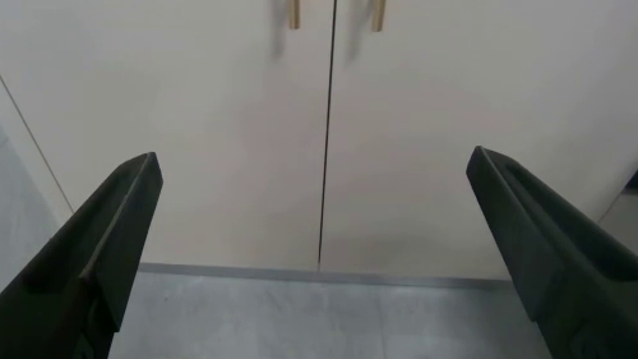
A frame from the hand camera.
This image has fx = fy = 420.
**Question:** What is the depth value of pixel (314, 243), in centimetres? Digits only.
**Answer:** 65.6

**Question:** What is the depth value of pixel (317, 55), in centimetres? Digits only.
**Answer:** 44.1

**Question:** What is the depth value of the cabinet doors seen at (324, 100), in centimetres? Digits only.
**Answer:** 47.9

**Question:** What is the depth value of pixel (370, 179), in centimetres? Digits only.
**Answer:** 56.5

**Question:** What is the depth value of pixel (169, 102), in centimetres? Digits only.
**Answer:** 47.4

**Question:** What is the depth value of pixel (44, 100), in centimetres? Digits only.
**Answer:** 46.5

